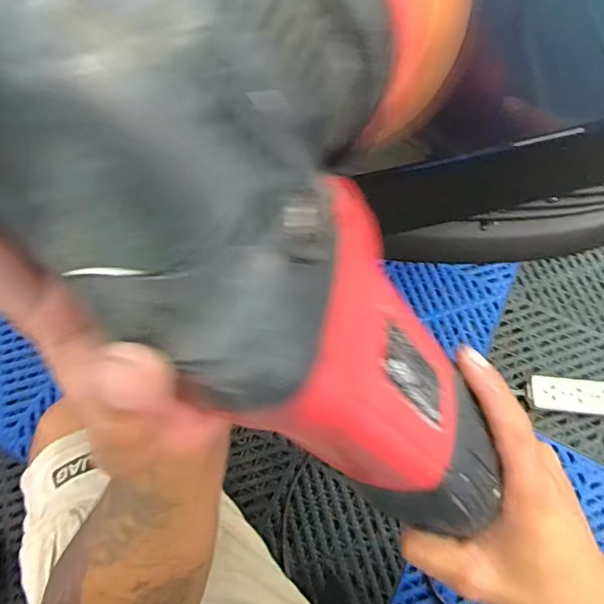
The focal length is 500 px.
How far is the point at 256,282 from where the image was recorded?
12.1 cm

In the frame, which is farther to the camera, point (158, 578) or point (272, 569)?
point (272, 569)

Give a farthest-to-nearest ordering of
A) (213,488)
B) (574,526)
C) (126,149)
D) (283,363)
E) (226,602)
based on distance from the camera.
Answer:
(226,602) > (213,488) > (574,526) > (283,363) > (126,149)

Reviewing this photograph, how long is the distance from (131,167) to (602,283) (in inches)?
38.00

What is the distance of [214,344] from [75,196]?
0.151 ft

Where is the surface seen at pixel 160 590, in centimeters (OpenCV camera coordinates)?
(-8.1, 16.3, 30.3)

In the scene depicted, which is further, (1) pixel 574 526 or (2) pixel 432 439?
(1) pixel 574 526

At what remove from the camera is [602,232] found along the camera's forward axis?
37.6 cm

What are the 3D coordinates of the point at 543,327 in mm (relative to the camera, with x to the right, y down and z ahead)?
(410, 39, 854)

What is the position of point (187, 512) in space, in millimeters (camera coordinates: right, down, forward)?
(-59, 107, 270)

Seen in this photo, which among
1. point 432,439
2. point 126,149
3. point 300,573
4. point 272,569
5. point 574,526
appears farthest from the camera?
point 300,573

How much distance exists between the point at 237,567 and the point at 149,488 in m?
0.29

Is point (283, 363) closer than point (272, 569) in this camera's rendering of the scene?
Yes

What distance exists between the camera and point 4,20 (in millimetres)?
82

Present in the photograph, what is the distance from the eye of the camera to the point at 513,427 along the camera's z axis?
23.2 cm

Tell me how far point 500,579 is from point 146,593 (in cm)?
19.1

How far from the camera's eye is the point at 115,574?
293 mm

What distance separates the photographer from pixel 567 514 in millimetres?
251

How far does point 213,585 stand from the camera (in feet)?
1.52

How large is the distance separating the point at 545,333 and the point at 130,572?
2.484 ft

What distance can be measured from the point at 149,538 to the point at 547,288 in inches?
31.62

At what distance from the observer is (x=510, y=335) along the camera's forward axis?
33.38 inches

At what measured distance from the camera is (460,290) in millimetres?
873
